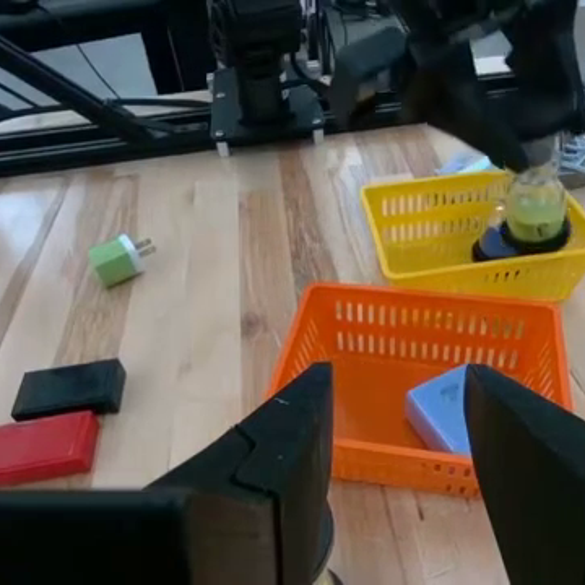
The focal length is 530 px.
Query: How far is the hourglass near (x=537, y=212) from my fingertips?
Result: Roughly 11.0 in.
